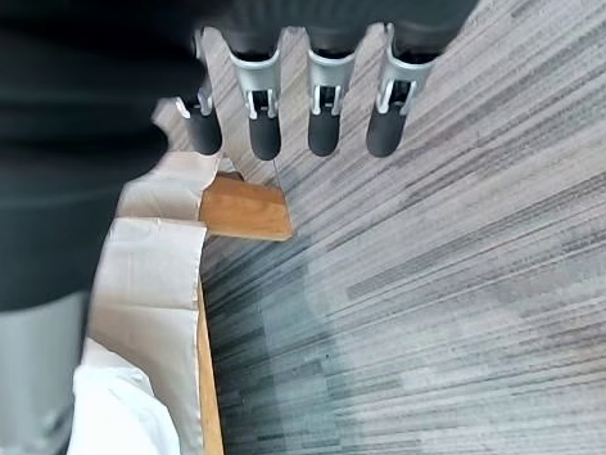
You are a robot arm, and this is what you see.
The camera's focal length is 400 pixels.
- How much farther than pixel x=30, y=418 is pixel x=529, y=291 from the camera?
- 18.5 inches.
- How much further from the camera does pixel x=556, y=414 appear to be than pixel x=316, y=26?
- 17.2 inches.
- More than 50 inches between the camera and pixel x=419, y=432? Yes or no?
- No.
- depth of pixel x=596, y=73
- 20.9 inches.
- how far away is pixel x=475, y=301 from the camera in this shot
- 24.1 inches.
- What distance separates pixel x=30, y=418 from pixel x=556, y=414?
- 24.4 inches.
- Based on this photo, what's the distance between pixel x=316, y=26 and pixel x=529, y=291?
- 22.3 inches.
